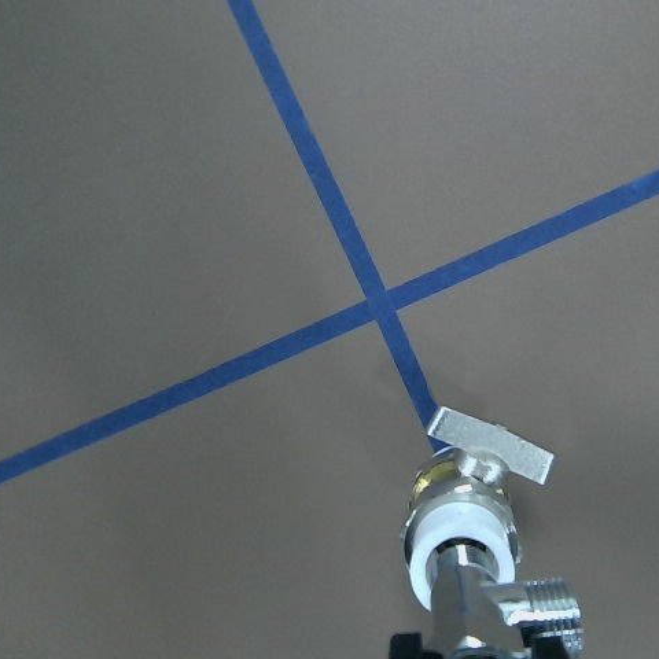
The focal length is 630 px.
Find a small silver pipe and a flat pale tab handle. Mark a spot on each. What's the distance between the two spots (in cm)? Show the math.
Small silver pipe: at (475, 604), depth ≈ 16.0 cm
Flat pale tab handle: at (493, 448), depth ≈ 23.4 cm
Gap across the image ≈ 2.8 cm
Depth gap = 23.4 − 16.0 = 7.4 cm
Straight-line distance = √(gap across the image² + depth gap²) = √(2.8² + 7.4²) = 7.9 cm
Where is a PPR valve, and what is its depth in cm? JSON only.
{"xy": [459, 519], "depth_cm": 20.3}
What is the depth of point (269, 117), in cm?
28.1
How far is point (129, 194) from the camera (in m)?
0.287
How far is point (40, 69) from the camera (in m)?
0.284
